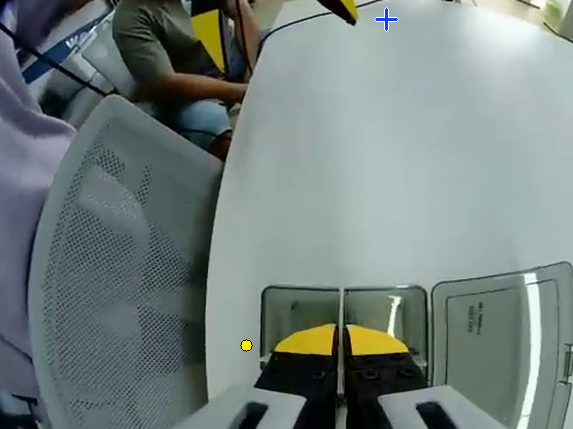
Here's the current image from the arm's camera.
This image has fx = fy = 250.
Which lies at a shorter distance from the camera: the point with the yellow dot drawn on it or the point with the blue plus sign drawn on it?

the point with the yellow dot drawn on it

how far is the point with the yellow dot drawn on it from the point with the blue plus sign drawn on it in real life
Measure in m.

approx. 0.559 metres

